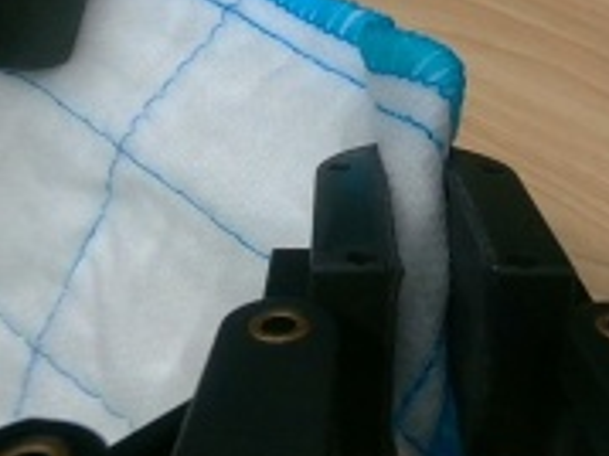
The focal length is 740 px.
### Let me know the depth of the cloth at pixel (127, 195). No need to be exact.
0.12 m

### Checking: how far is the point at (464, 379) from my camera right now? No need to be exact.
0.08 m

### What's the depth of the point at (597, 178) in this frame? No need to be exact.
0.22 m

### What's the distance from my viewpoint to the point at (284, 382)? No need to be exact.
0.06 m

